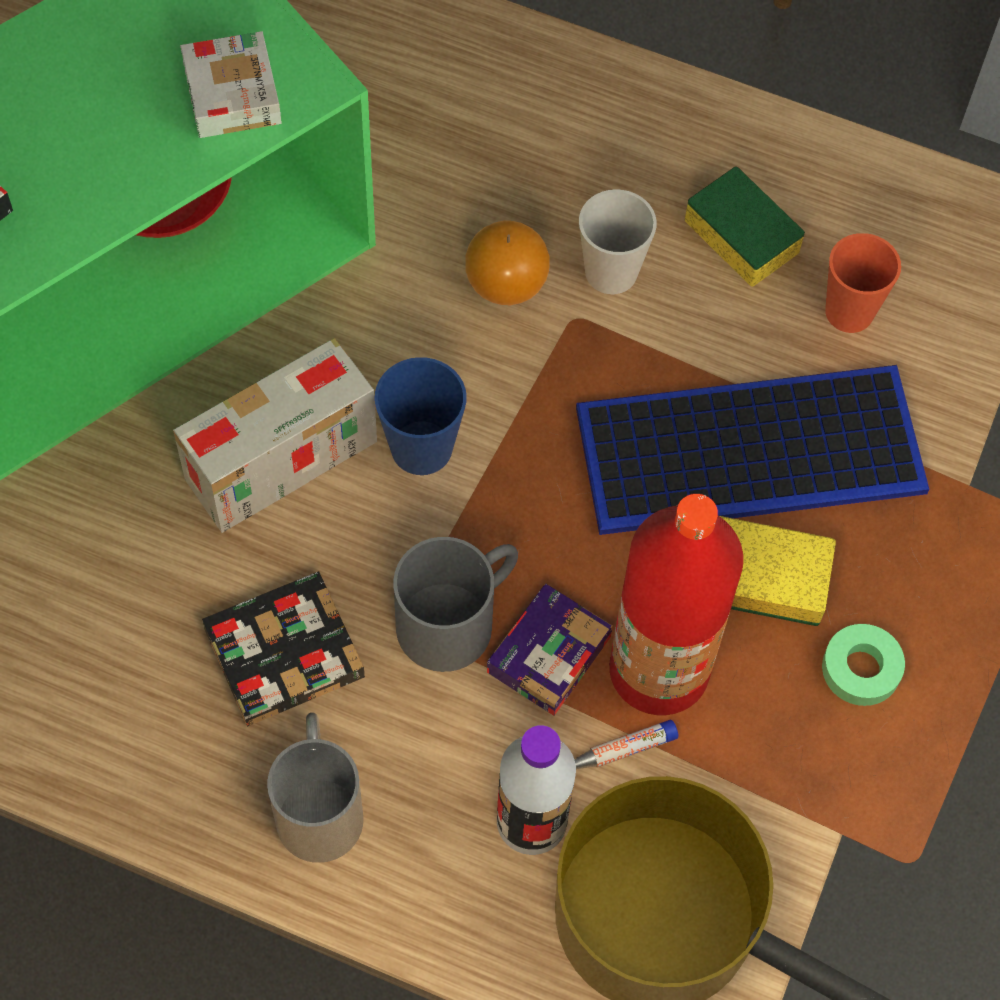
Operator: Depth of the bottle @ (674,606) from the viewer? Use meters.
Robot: 1.65
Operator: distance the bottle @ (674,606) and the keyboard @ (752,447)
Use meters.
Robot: 0.35
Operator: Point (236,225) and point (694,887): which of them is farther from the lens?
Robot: point (236,225)
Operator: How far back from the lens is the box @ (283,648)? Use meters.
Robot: 1.85
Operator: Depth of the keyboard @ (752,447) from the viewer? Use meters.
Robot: 1.95
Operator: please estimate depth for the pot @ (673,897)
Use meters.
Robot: 1.78
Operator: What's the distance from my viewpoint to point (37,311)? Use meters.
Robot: 2.01
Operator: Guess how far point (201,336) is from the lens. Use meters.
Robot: 2.00
